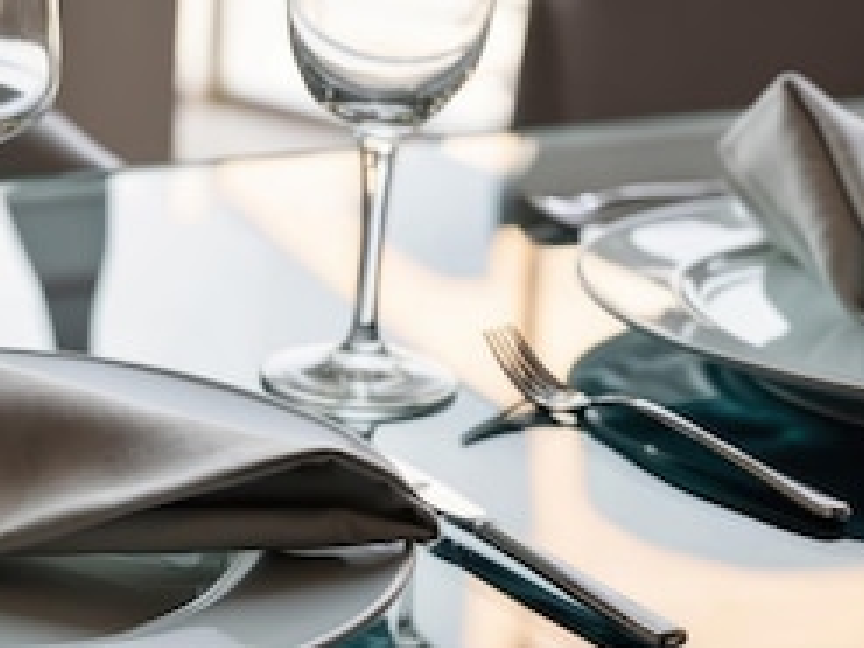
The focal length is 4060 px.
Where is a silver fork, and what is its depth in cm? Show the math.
Position in the image: (655, 411)
Endpoints: (487, 341), (848, 513)
Size in pixels = sqrt((848 - 487)^2 + (513 - 341)^2) = 400 px
Real size ≈ 13.4 cm
Distance from the camera = focal length * real size / size in pixels = 4060 * 13.4 / 400 = 136.0 cm
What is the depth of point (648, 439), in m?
1.31
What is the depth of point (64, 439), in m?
1.14
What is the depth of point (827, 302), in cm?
141.3
